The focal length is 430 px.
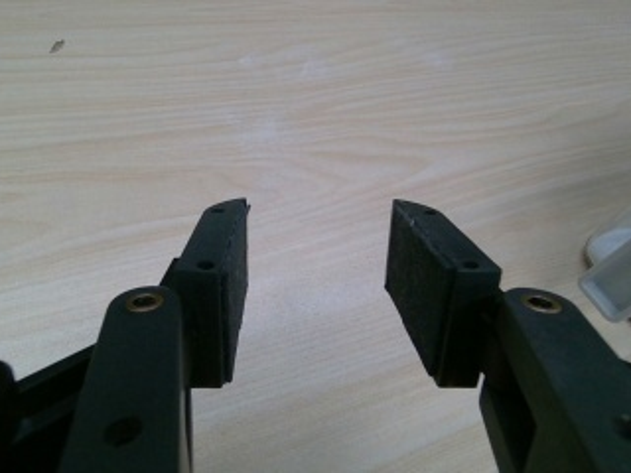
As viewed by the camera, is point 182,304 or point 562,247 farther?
point 562,247

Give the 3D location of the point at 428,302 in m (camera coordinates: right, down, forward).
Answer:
(0.023, 0.014, 0.090)

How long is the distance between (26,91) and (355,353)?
22.2 centimetres

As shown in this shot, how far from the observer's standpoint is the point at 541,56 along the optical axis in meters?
0.372

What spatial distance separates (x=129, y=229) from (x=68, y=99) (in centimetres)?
10.0

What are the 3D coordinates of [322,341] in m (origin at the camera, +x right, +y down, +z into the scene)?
(0.003, 0.042, 0.172)

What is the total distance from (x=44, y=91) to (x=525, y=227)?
0.901 feet

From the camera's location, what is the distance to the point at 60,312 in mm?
157

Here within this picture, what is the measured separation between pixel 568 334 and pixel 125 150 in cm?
20.8

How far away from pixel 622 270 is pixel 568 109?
20.1 centimetres

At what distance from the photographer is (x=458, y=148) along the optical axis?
0.881ft

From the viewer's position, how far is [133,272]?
0.568ft

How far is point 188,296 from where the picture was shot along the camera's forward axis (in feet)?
0.254

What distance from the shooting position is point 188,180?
210 mm

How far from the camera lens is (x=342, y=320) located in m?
0.180

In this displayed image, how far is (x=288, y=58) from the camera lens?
295mm

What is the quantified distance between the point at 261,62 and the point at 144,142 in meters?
0.109

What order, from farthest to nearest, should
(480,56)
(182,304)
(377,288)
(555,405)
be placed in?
(480,56) > (377,288) > (182,304) > (555,405)

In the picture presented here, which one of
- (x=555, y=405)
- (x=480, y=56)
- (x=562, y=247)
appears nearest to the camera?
(x=555, y=405)

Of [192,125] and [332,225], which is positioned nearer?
[332,225]

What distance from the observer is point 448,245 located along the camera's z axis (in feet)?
0.294

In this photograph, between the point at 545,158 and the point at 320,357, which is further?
the point at 545,158

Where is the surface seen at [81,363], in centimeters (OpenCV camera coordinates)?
(-3.8, 2.1, 6.7)
